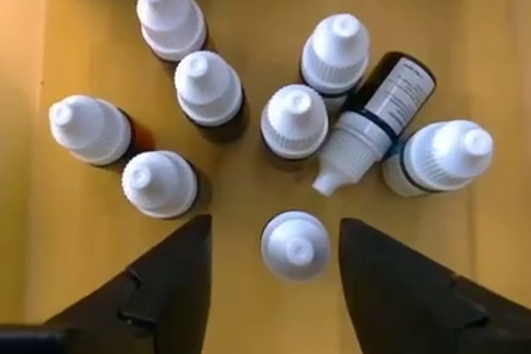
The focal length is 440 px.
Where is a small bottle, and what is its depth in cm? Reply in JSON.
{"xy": [381, 109], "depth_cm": 12.8}
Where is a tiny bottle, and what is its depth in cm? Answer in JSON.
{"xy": [441, 158], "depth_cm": 10.5}
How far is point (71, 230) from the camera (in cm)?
14.9
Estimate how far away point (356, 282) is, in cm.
9.5
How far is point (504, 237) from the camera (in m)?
0.139
